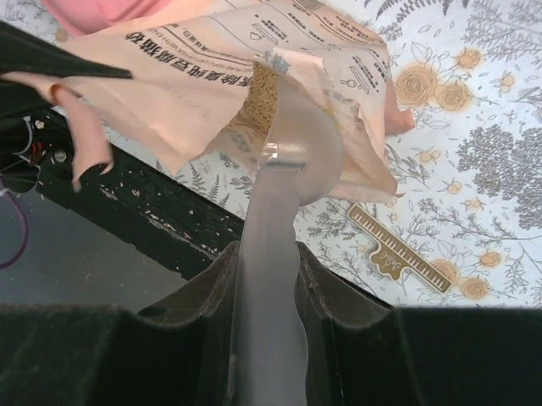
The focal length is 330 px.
<question>Does the spot at pixel (x=464, y=42) appear deeper in the image than the spot at pixel (x=45, y=79)?</question>
<answer>yes</answer>
<question>Find the distance between the spot at pixel (x=159, y=255) and the camera. No need to be exact. Spell it out.</question>
<answer>forty-eight centimetres</answer>
<question>What's the distance from my viewpoint to the spot at pixel (x=315, y=146)? No need to be exact. Spell it out.</question>
<answer>seventeen centimetres</answer>
<question>Find the distance between the spot at pixel (x=192, y=222) and the camera. No need to be exact. Spell it out.</question>
<answer>forty-six centimetres</answer>
<question>closest to cam between the spot at pixel (x=250, y=371) and the spot at pixel (x=294, y=114)?</question>
<answer>the spot at pixel (x=250, y=371)</answer>
<question>If you stretched a string from the spot at pixel (x=294, y=114) straight to the spot at pixel (x=464, y=42), how long would it be? No need to be exact. Spell it out.</question>
<answer>twenty-seven centimetres</answer>
<question>Compute the norm of the vector from the spot at pixel (x=45, y=79) to the spot at pixel (x=159, y=255). No need to be exact. Spell it out.</question>
<answer>thirty-five centimetres</answer>
